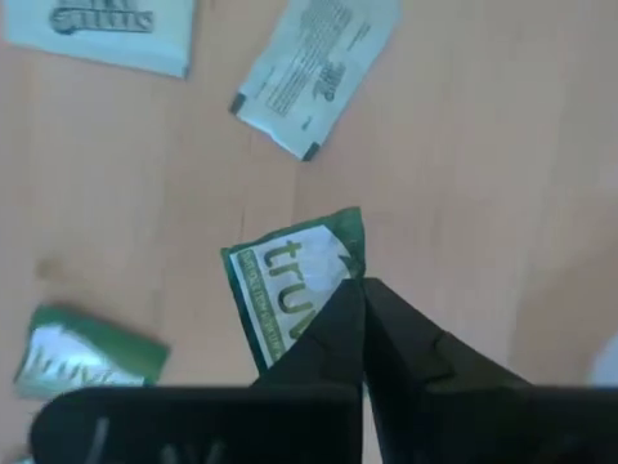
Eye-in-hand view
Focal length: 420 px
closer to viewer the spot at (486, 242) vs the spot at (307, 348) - The spot at (307, 348).
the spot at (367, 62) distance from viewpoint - 146 mm.
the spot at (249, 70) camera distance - 145 mm.
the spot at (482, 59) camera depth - 147 mm.
